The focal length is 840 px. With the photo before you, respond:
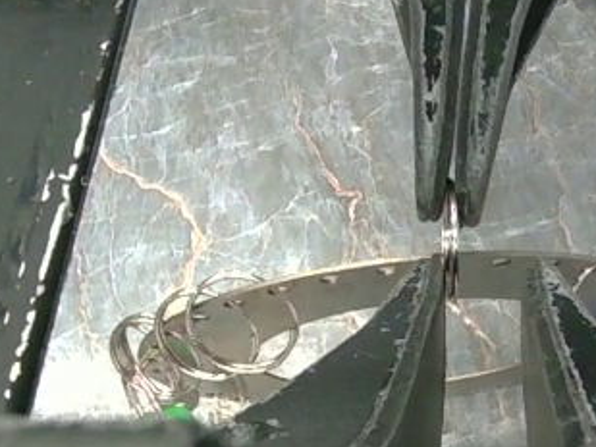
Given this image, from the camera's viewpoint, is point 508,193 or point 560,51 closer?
point 508,193

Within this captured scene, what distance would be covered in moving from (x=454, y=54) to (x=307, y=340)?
0.206 meters

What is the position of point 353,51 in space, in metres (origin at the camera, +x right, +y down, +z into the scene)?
(0.027, -0.082, 0.398)

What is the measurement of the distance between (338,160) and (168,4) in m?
0.121

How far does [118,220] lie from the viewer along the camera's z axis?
14.48 inches

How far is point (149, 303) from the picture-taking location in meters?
0.349

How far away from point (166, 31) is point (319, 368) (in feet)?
1.111

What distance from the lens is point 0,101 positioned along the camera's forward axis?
0.399 m

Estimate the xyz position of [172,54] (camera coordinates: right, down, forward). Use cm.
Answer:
(-5.5, -7.9, 40.5)

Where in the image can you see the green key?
(178, 411)

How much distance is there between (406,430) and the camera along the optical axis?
3.29 inches

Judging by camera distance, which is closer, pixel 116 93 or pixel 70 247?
pixel 70 247

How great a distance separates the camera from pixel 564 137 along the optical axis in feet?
1.198

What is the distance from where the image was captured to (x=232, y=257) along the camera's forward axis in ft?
1.163

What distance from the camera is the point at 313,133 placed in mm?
378

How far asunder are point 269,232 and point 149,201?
0.171ft

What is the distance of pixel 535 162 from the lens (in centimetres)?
36.0
